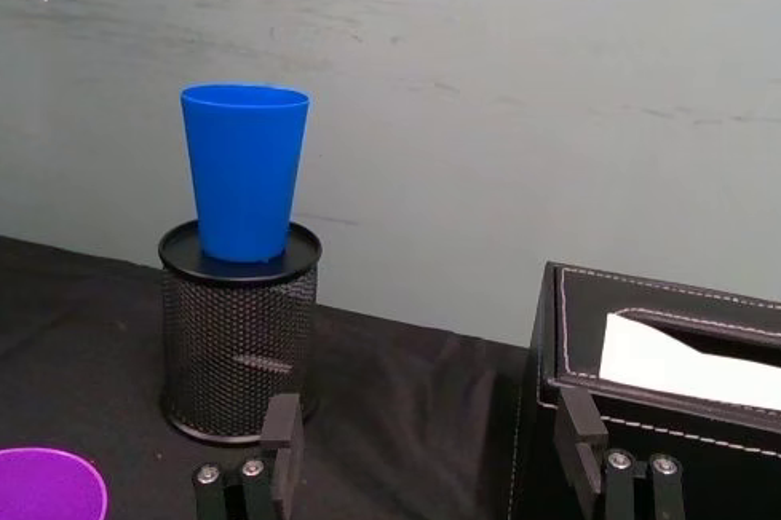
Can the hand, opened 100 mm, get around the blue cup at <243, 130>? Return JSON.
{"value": true}

